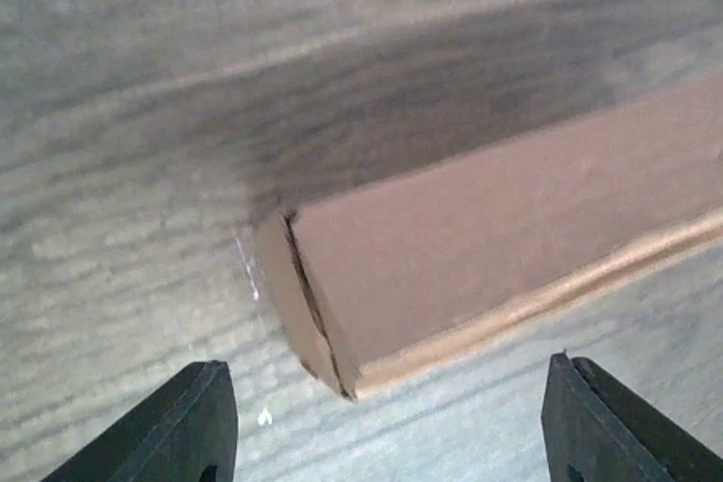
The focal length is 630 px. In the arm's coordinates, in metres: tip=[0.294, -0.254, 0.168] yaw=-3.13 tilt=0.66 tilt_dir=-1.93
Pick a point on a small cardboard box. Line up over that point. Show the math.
Small cardboard box: at (397, 274)
Going straight down, the gripper lands at: (345, 365)
Gap right in the image ≈ 0.014 m
Gap up in the image ≈ 0.019 m
Image right, in the arm's axes = (cos(yaw), sin(yaw)) = (cos(-3.13), sin(-3.13)) = (-1.000, -0.012)
Image up, in the arm's axes = (-sin(yaw), cos(yaw)) = (0.012, -1.000)
Move = gap right × image right + gap up × image up = 0.014 × (-1.000, -0.012) + 0.019 × (0.012, -1.000) = (-0.014, -0.019) m
Target = tip + move = (0.294, -0.254) + (-0.014, -0.019) = (0.280, -0.273) m
Distance to move = √((-0.014)² + (-0.019)²) = 0.024 m
Lined up before moving (within 0.02 m)? 0.024 ≥ 0.02, so no
